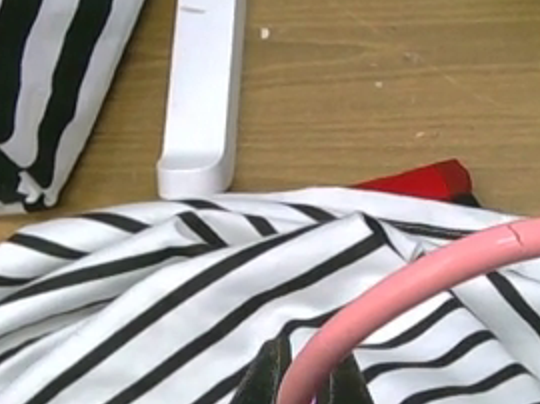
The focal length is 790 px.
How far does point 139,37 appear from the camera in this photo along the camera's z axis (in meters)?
0.414

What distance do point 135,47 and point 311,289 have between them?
200 millimetres

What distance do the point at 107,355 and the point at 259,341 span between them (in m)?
0.058

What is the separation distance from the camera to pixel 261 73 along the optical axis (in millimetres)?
391

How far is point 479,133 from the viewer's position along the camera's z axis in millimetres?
356

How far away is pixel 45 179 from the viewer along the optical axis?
1.158 ft

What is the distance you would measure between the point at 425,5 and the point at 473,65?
1.61 inches

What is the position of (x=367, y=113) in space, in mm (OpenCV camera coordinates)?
(46, -42, 372)

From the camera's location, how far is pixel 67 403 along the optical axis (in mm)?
294

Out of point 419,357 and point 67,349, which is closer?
point 419,357

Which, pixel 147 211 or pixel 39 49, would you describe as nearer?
pixel 147 211

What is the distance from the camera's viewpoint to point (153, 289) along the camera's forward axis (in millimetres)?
279

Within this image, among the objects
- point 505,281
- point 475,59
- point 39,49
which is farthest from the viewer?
point 475,59

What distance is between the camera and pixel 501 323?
0.272 metres

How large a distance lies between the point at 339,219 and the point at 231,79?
126mm

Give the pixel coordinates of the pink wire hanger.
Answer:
(491,245)

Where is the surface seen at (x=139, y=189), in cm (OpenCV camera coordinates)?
(-6.1, -0.6, 38.2)

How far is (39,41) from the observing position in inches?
13.35
